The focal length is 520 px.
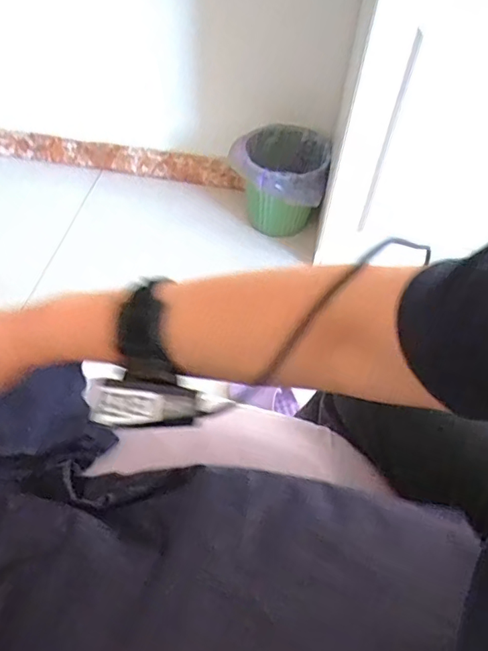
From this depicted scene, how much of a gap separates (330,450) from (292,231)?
3.327 feet

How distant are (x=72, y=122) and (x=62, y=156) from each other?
0.500 meters

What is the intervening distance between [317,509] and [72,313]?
0.930 feet

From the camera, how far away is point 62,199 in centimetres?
178.9

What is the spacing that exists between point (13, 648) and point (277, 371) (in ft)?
0.980

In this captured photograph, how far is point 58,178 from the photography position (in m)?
1.722

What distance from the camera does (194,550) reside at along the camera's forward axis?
0.438m

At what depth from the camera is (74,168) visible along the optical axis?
1.676 metres

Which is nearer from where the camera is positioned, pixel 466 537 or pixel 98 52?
pixel 466 537

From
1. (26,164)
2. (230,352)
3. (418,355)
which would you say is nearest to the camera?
(418,355)

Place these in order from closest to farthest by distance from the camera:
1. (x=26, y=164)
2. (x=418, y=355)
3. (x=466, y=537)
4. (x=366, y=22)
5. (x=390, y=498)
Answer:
(x=418, y=355) < (x=466, y=537) < (x=390, y=498) < (x=366, y=22) < (x=26, y=164)

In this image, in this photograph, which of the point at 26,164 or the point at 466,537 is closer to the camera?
the point at 466,537

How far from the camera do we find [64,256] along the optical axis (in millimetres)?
1976

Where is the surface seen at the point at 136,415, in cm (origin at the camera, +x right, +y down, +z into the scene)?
(-6.9, 5.8, 33.6)

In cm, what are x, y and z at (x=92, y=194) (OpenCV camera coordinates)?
(-51.1, -44.1, 175.5)

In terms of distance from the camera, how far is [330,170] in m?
1.296

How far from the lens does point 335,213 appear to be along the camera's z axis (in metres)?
1.378

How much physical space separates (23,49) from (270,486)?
180.7 cm

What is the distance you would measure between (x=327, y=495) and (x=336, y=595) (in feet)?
0.325

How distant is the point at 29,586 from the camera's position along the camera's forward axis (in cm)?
42.5

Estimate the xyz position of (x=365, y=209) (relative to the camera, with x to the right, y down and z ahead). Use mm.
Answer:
(298, -283, 1278)

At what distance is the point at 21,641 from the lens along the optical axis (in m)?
0.402

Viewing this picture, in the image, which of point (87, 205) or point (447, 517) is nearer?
point (447, 517)
